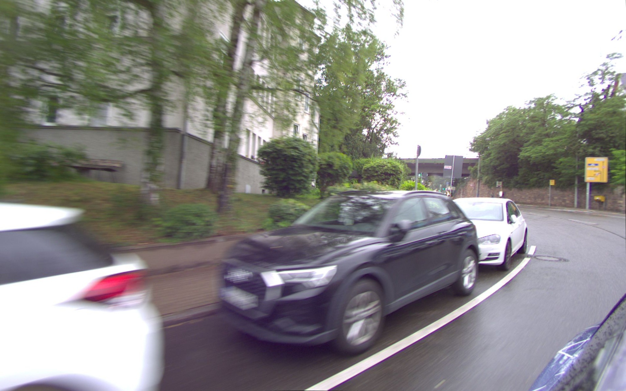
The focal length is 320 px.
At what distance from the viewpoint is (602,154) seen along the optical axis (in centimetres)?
3560

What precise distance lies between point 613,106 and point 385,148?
33762 mm

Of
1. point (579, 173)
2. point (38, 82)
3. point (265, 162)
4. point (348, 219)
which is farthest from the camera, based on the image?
point (579, 173)

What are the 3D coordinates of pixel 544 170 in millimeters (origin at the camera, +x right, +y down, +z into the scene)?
(33146, -2911, 45649)

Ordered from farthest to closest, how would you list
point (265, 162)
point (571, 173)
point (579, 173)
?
point (571, 173) > point (579, 173) > point (265, 162)

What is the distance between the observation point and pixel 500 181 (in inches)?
2156

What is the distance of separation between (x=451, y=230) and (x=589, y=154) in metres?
44.6

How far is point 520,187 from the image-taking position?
165 ft

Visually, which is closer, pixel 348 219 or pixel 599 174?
pixel 348 219

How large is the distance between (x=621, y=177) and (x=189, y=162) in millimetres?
41766

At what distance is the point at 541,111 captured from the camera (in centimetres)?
4397

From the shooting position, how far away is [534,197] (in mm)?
46473

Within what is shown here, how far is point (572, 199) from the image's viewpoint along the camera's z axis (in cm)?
3918

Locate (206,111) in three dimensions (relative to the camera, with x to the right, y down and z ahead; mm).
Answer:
(-1875, -1416, 5953)

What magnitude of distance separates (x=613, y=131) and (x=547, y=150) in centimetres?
586

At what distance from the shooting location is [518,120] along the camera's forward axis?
4487 cm

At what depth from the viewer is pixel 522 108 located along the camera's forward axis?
168ft

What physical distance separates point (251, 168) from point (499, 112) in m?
56.0

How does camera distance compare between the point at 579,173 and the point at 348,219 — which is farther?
the point at 579,173

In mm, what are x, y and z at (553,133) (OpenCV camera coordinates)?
(34380, -7926, 45464)

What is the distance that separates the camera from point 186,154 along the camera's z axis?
1079 cm

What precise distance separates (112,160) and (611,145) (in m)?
45.8

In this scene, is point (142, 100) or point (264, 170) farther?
point (264, 170)
